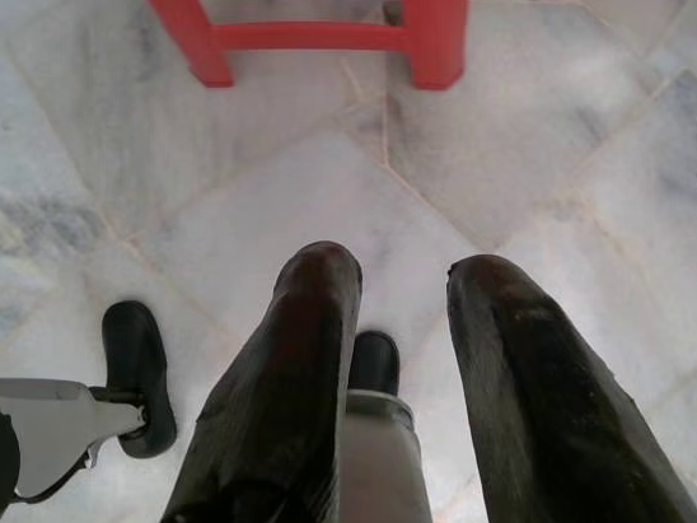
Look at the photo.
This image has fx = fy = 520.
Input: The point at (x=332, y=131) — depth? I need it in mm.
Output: 635 mm
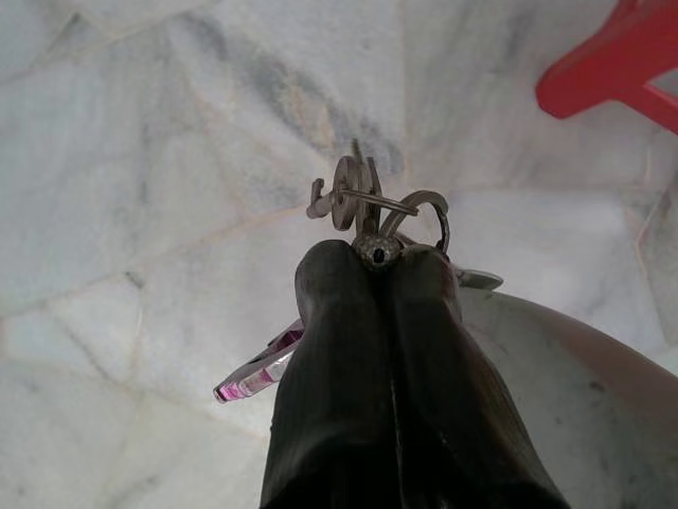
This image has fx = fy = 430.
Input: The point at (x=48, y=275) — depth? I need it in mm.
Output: 630 mm
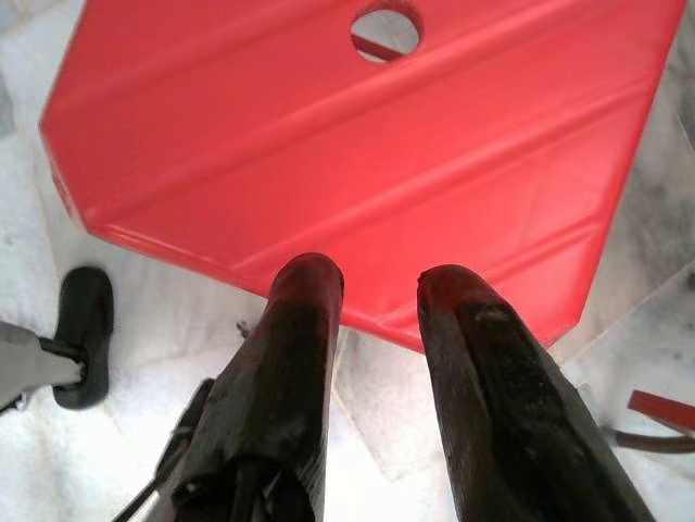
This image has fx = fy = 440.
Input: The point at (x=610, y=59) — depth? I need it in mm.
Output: 197 mm
